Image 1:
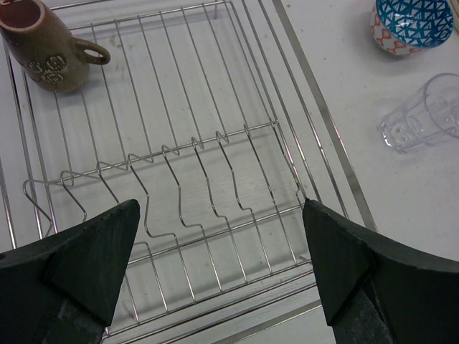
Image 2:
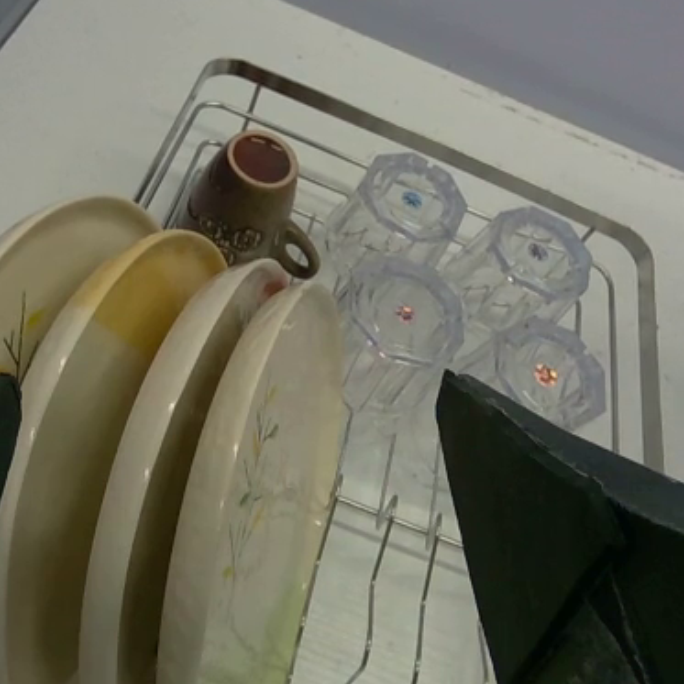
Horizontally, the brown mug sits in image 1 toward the left.
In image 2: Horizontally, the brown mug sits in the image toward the left.
